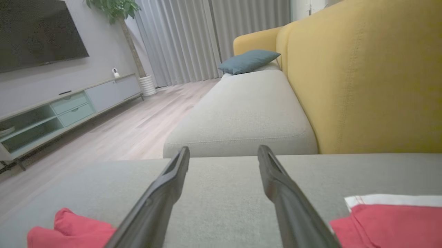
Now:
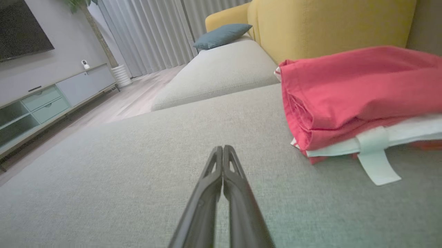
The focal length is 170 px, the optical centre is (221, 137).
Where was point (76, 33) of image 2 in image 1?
[111, 43]
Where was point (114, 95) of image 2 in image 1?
[138, 104]
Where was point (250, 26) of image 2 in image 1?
[279, 54]
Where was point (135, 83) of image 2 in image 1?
[160, 93]
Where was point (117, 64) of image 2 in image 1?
[145, 74]
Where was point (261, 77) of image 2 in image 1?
[286, 132]
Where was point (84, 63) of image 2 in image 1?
[114, 71]
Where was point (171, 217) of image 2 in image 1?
out of view
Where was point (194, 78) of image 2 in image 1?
[213, 119]
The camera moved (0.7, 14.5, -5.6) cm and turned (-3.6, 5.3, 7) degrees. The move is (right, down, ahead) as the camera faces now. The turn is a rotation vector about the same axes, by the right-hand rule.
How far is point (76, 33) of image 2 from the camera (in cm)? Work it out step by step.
Match in image 1: (111, 43)
Lens distortion: too large to triangulate
Estimated depth ≈ 261.6 cm
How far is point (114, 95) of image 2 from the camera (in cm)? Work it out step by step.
Match in image 1: (138, 104)
Lens distortion: small
With the camera's turn undone = (138, 104) rotated by (3.6, -5.3, -7) degrees = (112, 103)
Shift in y = 103 - 95 = 8 px, too small to triangulate
Estimated depth ≈ 276.4 cm
